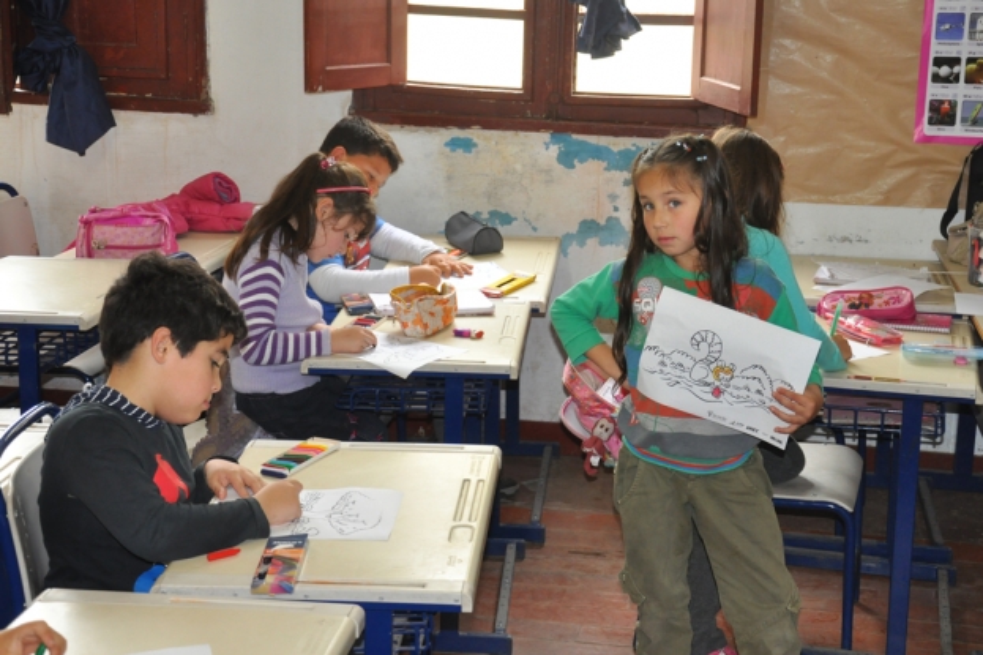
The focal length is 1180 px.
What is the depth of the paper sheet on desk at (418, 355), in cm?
275.4
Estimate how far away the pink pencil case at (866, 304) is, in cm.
312.5
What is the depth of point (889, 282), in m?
3.34
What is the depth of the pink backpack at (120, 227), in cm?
368.0
